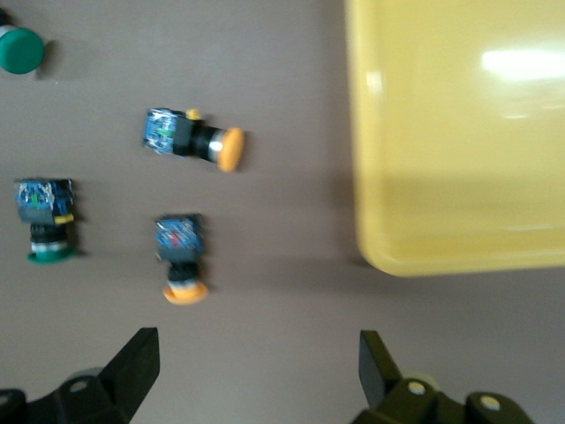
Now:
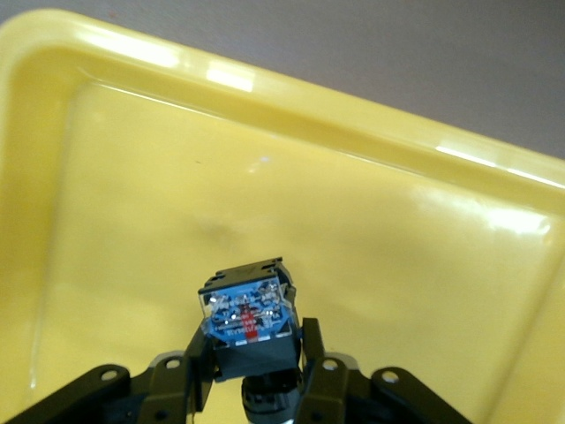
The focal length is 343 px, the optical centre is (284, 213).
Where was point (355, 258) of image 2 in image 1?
out of view
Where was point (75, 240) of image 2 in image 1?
[388, 88]
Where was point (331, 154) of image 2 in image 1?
out of view
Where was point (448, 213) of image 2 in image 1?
out of view
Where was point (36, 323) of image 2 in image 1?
[377, 152]
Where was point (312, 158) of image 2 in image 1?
out of view
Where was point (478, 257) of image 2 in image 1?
out of view
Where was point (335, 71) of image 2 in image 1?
out of view
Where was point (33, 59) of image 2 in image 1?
out of view
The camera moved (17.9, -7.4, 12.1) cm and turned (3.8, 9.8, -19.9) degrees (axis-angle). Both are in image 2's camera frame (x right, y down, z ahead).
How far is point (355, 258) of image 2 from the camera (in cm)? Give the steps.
Same point in image 1: out of view, so can't triangulate
Depth ≈ 19.3 cm
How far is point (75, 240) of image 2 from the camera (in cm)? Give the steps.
Same point in image 1: (388, 88)
Lens distortion: small
Corrected for the turn = (388, 88) rotated by (-3.8, -9.8, 19.9) degrees = (356, 148)
Shift in x = 356 - 75 = 281 px
Pixels from centre = 356 - 284 = 72 px
Depth = (focal length × move right - pixels from centre × move ahead) / shift = (343 × 17.9 - 72 × 12.1) / 281 = (6139.7 - 871.2) / 281 = 5268.5 / 281 = 18.7 cm
